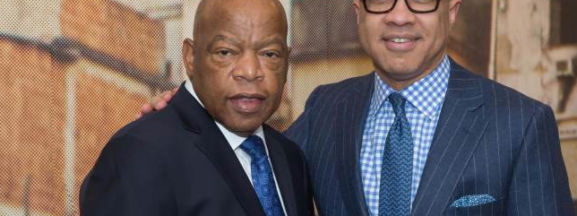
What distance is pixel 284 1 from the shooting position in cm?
318

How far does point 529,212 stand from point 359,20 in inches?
22.4

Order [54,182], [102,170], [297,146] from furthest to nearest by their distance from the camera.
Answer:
[54,182], [297,146], [102,170]

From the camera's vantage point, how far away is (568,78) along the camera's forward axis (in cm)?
385

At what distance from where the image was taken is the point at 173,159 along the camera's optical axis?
1567 millimetres

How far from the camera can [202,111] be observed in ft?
5.47

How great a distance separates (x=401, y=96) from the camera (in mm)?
2046

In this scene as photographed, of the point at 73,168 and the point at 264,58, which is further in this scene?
the point at 73,168

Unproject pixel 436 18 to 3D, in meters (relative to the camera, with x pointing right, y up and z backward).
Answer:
(0.33, 0.20, -2.02)

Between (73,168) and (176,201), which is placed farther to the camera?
(73,168)

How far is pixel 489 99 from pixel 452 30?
1544 mm

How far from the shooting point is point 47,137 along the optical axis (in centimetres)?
281

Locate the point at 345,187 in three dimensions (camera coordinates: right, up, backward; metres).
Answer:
(0.13, -0.18, -2.07)

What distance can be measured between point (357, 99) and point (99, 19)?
43.4 inches

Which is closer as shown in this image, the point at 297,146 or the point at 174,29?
the point at 297,146

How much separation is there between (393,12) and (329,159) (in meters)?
0.38

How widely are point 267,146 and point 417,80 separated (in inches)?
17.2

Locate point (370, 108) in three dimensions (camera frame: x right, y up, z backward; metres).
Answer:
(0.19, 0.00, -2.14)

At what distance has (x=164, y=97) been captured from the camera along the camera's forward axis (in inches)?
73.7

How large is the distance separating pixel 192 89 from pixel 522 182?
74cm

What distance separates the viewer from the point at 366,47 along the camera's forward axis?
6.78 ft

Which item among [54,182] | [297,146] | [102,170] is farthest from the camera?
[54,182]

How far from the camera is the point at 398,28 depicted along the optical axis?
6.60 feet
